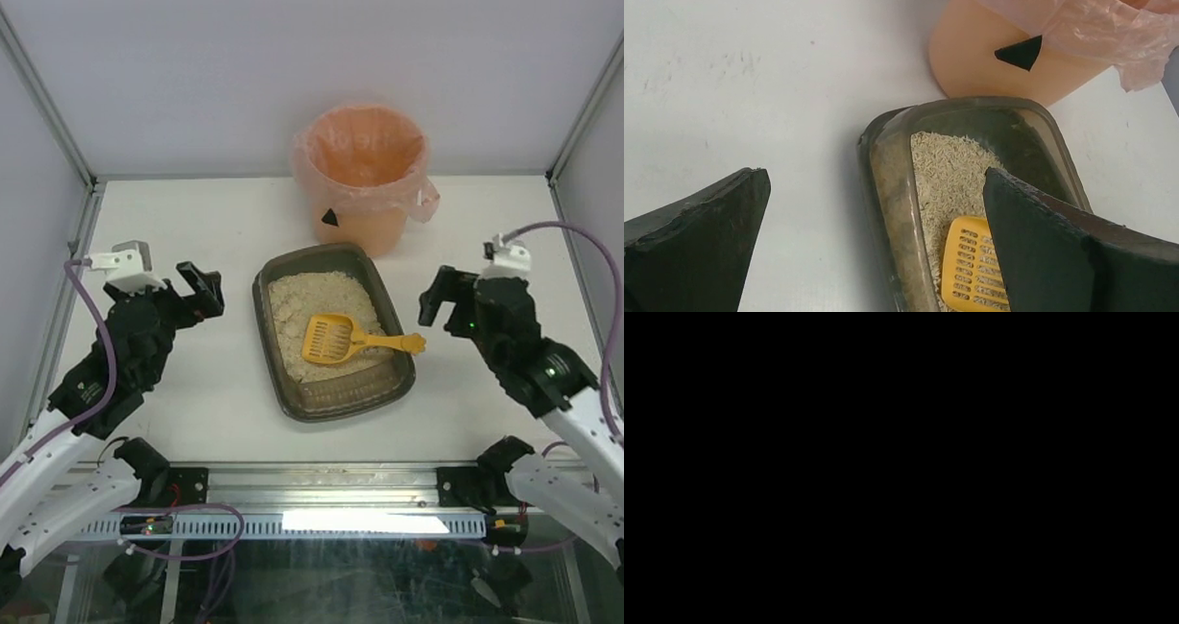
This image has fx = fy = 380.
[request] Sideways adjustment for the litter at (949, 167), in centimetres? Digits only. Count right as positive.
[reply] +10
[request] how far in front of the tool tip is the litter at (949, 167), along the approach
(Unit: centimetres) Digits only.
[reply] 19
